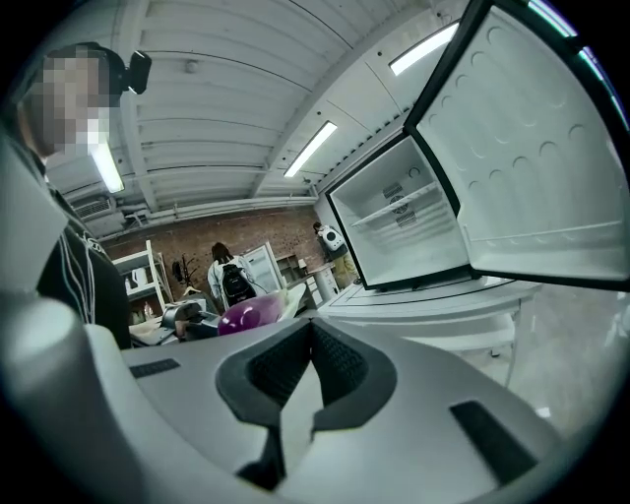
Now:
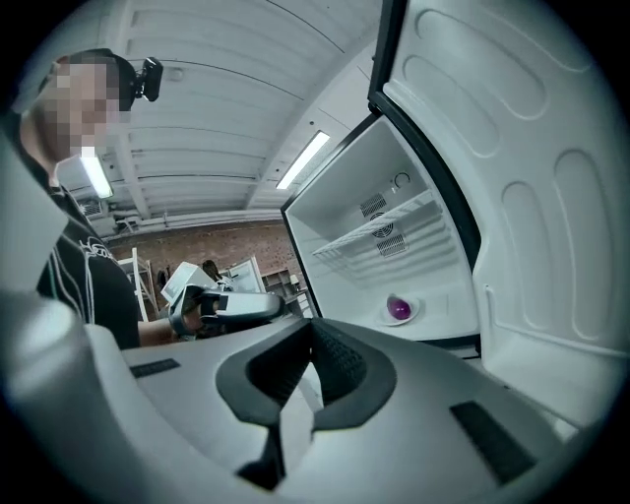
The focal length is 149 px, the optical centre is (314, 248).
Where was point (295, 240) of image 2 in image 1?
[339, 216]
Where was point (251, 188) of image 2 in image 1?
[259, 177]
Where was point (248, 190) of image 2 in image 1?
[256, 179]
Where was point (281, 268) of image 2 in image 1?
[288, 253]
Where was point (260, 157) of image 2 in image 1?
[268, 146]
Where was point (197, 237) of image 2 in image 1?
[207, 227]
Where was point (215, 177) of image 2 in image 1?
[224, 167]
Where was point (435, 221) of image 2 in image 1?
[437, 202]
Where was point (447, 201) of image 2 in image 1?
[444, 188]
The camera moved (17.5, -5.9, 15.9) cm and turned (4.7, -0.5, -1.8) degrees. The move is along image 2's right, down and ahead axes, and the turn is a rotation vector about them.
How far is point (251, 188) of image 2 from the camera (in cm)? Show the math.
In image 1: (259, 177)
Lens distortion: too large to triangulate
Estimated depth ~ 263.2 cm
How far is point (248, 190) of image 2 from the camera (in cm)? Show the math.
In image 1: (256, 179)
Lens distortion: too large to triangulate
Estimated depth ~ 273.9 cm
